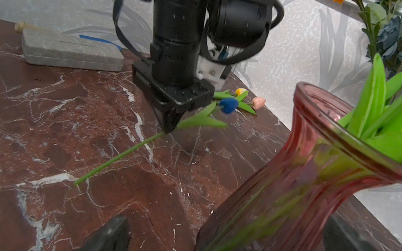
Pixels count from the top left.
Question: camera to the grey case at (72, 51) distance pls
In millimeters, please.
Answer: 413 mm.

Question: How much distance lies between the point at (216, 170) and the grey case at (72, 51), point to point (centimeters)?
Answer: 34.0 cm.

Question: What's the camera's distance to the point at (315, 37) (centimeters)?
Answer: 61.8 cm.

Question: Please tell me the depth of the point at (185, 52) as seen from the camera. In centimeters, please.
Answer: 23.3 cm.

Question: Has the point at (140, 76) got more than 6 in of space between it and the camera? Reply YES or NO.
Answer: YES.

